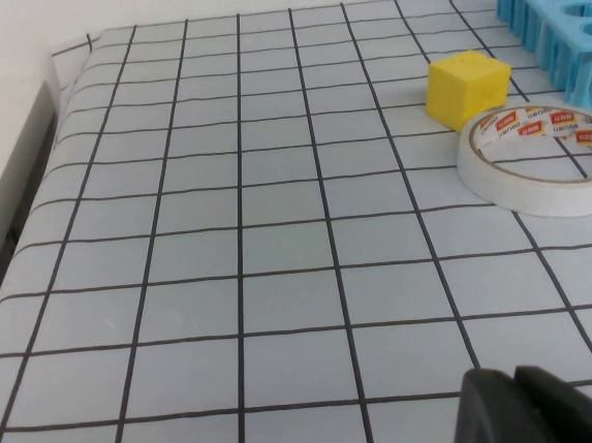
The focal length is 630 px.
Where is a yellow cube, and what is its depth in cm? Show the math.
Pixel: (466, 87)
Endpoints: (428, 89), (506, 94)
Span in the image = √((506 − 428)² + (94 − 89)²) = 78 px
Actual span ≈ 4.9 cm
Distance from the camera = focal length × actual span ÷ span in the image = 630 × 4.9 ÷ 78 = 39.6 cm
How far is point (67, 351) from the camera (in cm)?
29.1
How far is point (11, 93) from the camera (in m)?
0.61
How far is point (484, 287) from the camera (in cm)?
30.0
